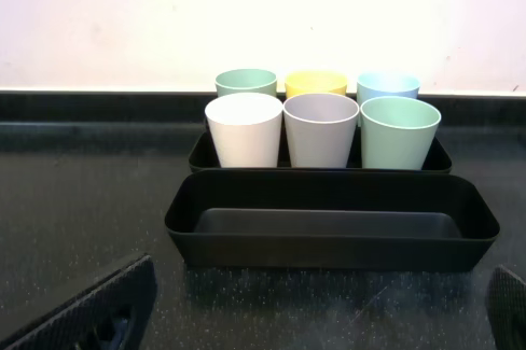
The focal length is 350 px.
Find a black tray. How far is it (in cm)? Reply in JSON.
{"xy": [282, 219], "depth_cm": 33.7}
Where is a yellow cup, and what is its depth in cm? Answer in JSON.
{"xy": [316, 81], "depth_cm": 42.7}
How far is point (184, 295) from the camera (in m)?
0.270
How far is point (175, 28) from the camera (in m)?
0.451
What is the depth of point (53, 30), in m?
0.455
